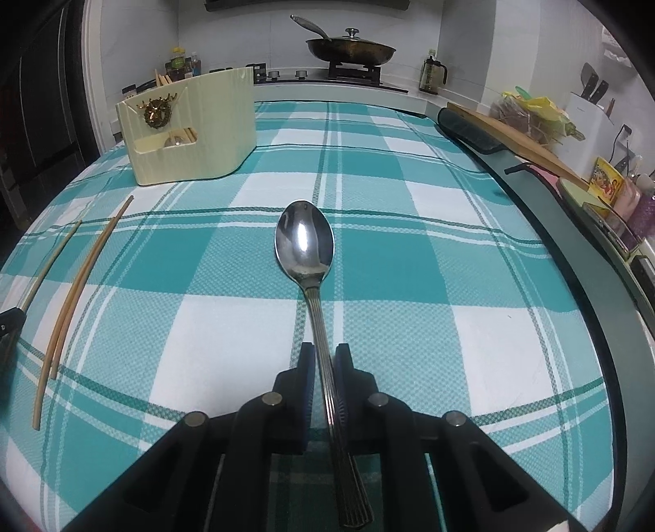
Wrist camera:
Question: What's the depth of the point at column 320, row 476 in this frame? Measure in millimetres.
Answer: Roughly 89 millimetres

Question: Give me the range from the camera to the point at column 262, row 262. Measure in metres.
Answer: Roughly 0.171 metres

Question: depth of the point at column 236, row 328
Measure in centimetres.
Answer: Roughly 13.7 centimetres

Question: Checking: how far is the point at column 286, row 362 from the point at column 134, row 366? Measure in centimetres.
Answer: Roughly 9.5 centimetres

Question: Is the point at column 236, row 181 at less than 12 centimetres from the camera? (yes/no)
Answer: No

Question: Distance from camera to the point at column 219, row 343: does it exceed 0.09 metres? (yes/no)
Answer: Yes

